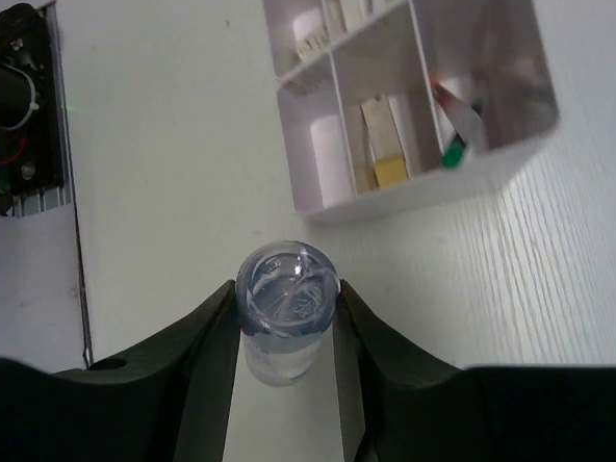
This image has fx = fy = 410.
What's the camera's distance to pixel 186,62? (Unit: cm) Roughly is fine. Estimated at 40 cm.
At what distance from the camera does pixel 595,310 appear? (Unit: cm) Roughly is fine. I'd estimate 27 cm.
Give the depth of pixel 575,349 relative to the camera. (Unit: cm) Roughly is fine. It's roughly 27 cm from the lens.
